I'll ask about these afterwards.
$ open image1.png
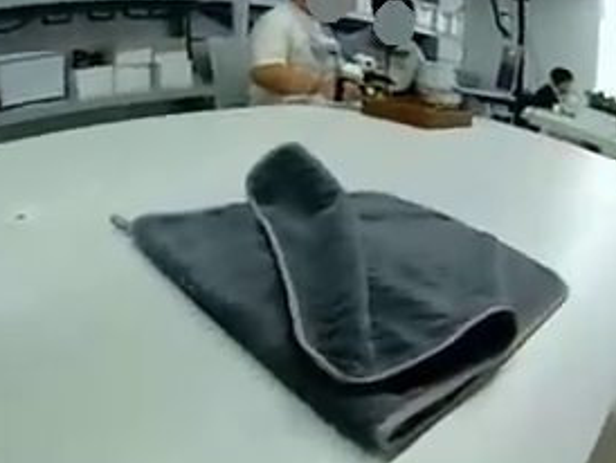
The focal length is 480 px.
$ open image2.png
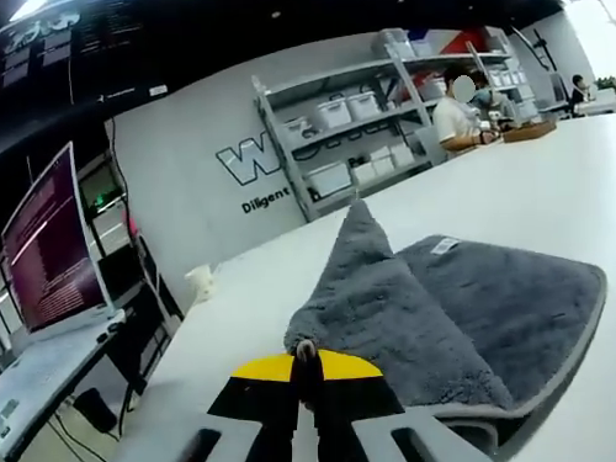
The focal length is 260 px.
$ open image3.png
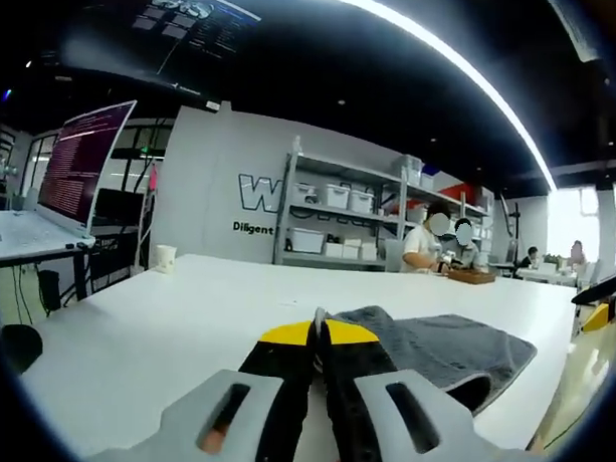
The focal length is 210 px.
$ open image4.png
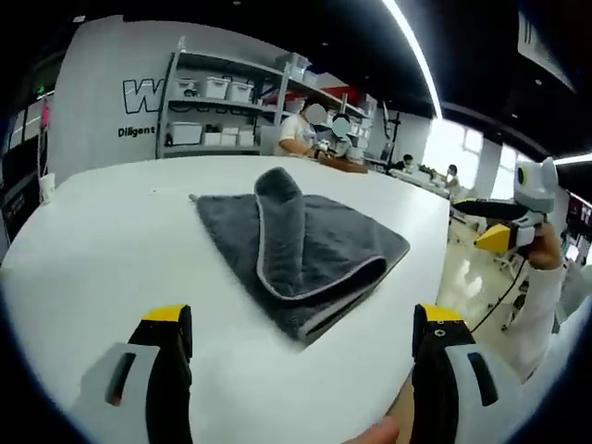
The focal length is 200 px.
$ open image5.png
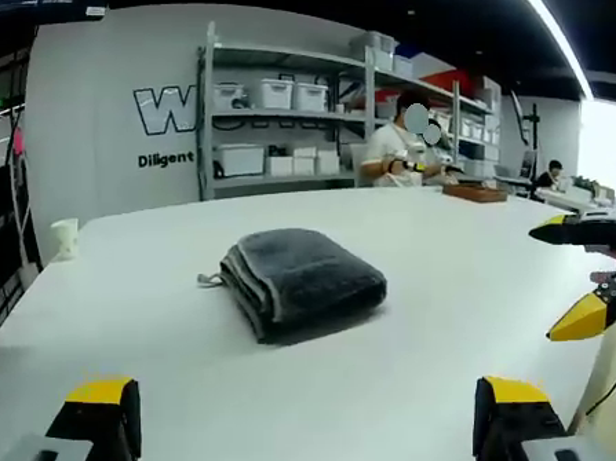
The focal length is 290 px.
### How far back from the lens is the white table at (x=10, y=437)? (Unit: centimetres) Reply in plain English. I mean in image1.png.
From the lens, the white table at (x=10, y=437) is about 20.2cm away.

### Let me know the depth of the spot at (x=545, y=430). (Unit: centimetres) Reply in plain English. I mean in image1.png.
The camera sees the spot at (x=545, y=430) at a depth of 26.0cm.

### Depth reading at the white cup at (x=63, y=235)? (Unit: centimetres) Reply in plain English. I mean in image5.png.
The distance between the camera and the white cup at (x=63, y=235) comes out to 48.2cm.

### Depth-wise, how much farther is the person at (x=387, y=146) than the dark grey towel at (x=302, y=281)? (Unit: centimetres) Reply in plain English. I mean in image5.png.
The additional distance from the camera to the person at (x=387, y=146), beyond the dark grey towel at (x=302, y=281), is 140.5cm.

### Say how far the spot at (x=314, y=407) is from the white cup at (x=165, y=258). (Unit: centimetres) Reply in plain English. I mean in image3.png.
Measured point to point, the spot at (x=314, y=407) and the white cup at (x=165, y=258) are 61.4cm apart.

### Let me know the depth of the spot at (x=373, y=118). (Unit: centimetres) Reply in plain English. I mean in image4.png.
Looking through the camera, the spot at (x=373, y=118) is about 462.9cm away.

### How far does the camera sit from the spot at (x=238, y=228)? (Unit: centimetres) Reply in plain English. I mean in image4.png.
The distance between the lens and the spot at (x=238, y=228) is 30.4cm.

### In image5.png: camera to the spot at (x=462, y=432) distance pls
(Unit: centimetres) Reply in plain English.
The spot at (x=462, y=432) is at a depth of 16.5cm.

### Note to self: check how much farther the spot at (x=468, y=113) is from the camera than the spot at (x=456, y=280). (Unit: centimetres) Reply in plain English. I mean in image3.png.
The distance from the camera to the spot at (x=468, y=113) exceeds that to the spot at (x=456, y=280) by 78.8cm.

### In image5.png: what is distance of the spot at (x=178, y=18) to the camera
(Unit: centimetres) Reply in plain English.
The distance from the camera to the spot at (x=178, y=18) is 207.0cm.

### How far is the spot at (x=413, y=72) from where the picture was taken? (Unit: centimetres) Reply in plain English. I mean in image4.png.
The distance between the lens and the spot at (x=413, y=72) is 246.0cm.

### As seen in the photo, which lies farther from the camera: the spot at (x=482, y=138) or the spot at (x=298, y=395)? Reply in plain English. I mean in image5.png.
Seen from the camera, of the spot at (x=482, y=138) and the spot at (x=298, y=395) the further one is the spot at (x=482, y=138).

